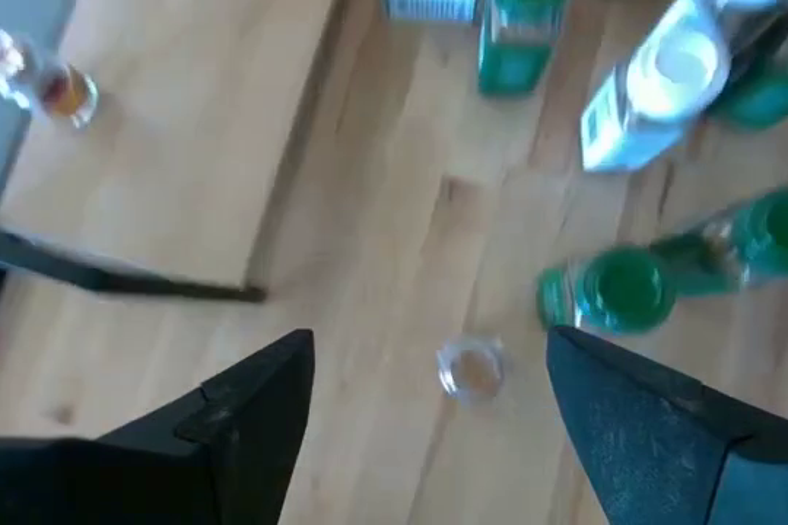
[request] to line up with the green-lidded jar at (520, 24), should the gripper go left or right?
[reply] Right
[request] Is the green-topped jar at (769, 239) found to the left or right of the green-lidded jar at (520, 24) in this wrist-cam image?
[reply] Right
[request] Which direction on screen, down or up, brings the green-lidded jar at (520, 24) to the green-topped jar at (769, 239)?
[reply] Down
